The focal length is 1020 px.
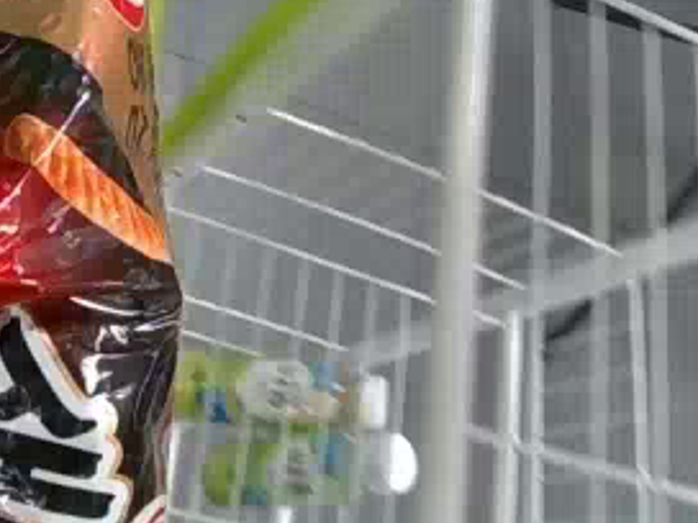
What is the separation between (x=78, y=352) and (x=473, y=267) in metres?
0.14

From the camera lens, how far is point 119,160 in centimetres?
18.8

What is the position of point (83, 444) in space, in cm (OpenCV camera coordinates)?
(-5.0, 3.4, 18.4)

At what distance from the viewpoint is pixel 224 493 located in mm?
827

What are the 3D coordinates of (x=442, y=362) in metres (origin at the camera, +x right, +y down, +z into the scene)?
(0.024, 0.027, 0.282)

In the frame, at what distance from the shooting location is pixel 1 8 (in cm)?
19.3

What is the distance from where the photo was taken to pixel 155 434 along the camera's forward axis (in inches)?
7.77

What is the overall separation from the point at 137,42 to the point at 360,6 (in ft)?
0.69

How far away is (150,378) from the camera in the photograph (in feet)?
0.63

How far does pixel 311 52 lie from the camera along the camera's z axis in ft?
1.40

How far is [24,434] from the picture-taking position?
0.596 ft

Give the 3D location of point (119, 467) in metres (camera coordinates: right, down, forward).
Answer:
(-0.044, 0.040, 0.190)

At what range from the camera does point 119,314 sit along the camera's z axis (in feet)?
0.61

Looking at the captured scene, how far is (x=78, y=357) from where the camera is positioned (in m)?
0.18
